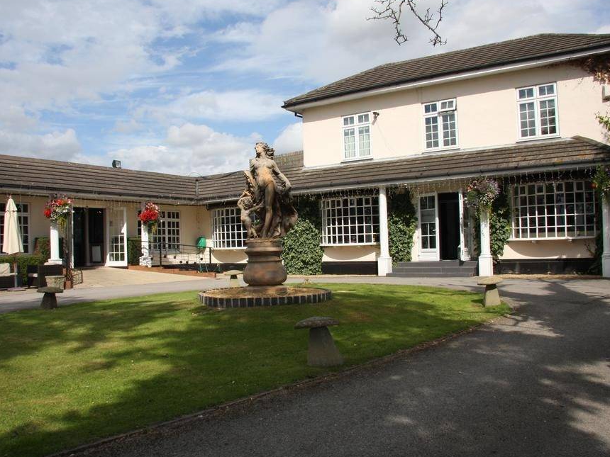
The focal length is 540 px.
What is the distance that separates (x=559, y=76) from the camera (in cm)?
1745

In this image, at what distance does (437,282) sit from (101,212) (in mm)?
14673

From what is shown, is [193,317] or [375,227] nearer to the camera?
[193,317]

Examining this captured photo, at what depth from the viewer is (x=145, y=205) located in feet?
75.1

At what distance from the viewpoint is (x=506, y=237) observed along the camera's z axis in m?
17.7

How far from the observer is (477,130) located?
18984 millimetres

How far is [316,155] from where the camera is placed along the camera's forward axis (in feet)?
74.7

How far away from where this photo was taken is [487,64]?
717 inches

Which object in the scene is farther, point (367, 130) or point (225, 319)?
point (367, 130)

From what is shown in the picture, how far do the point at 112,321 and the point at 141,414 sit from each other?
477 centimetres

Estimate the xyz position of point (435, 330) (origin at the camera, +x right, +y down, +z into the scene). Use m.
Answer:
(1.92, 1.50, 7.90)

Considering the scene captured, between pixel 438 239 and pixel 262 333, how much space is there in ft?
42.0

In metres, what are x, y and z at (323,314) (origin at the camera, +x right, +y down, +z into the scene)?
(0.29, 1.40, 8.69)

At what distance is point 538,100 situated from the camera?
702 inches

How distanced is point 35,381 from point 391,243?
15466 millimetres

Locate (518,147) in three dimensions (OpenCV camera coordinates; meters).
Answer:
(7.07, -2.70, 17.94)

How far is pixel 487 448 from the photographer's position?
12.8 feet

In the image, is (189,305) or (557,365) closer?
(557,365)

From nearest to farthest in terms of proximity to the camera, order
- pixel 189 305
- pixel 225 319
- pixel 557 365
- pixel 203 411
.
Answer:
pixel 203 411 → pixel 557 365 → pixel 225 319 → pixel 189 305

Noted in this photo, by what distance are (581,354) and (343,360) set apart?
2886 millimetres

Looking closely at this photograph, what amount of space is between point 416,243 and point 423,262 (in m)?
1.09

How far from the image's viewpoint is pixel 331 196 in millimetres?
21192

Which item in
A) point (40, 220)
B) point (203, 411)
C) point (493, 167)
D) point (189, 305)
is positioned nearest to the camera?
point (203, 411)
